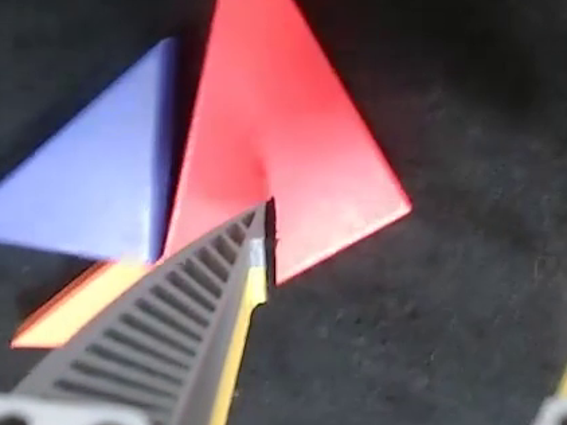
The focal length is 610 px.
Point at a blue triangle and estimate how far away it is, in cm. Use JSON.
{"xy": [89, 197], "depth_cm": 14.2}
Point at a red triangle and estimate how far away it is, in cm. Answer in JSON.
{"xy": [277, 129], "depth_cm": 13.5}
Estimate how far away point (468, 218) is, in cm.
15.4
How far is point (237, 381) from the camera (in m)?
0.18
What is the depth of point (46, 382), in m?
0.08
